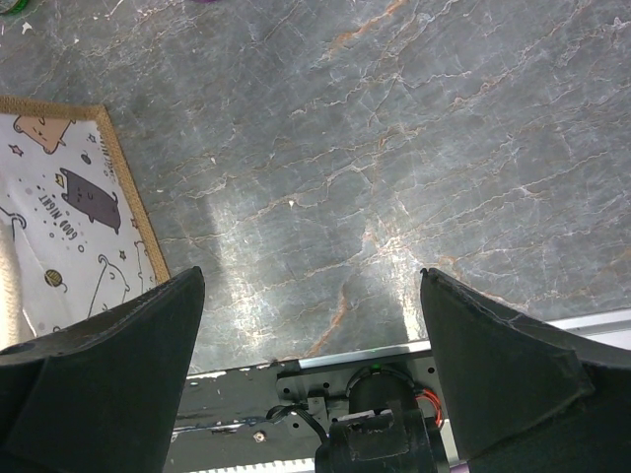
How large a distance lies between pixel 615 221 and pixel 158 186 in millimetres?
401

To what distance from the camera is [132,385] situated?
95mm

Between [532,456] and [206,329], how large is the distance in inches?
13.58

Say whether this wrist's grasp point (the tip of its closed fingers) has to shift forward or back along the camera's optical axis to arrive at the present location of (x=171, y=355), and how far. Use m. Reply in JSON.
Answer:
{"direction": "back", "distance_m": 0.032}

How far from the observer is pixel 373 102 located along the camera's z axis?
32.0cm

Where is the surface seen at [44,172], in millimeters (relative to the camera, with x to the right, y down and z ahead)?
(-187, -45, 264)

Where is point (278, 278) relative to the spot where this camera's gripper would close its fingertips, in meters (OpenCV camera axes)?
(-0.033, 0.021, 0.213)

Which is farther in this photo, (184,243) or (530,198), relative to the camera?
(184,243)

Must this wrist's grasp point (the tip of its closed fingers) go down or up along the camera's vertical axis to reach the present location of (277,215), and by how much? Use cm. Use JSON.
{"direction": "up", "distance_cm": 3.7}

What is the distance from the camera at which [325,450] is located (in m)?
0.262

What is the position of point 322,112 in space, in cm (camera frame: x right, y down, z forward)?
(0.6, -10.6, 32.6)

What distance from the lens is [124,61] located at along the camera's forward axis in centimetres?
33.1

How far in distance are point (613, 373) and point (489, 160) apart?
30.3 cm

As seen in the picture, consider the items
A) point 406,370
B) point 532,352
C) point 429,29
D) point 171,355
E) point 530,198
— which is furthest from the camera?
point 406,370

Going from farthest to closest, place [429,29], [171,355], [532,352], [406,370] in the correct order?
[406,370] → [429,29] → [171,355] → [532,352]

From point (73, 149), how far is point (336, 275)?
0.242 metres

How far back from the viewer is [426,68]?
0.310 meters

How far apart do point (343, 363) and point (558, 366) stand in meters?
0.330

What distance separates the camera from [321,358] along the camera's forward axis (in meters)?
0.376

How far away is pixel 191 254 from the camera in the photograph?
0.365 m

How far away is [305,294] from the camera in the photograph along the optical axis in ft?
1.191

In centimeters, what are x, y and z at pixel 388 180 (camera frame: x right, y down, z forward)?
(6.4, -4.9, 33.3)

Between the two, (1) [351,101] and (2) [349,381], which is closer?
(1) [351,101]

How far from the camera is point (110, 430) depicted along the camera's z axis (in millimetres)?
85

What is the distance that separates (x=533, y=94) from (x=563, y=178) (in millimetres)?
74

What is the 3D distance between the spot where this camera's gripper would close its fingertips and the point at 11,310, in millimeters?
179

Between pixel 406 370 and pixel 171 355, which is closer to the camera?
pixel 171 355
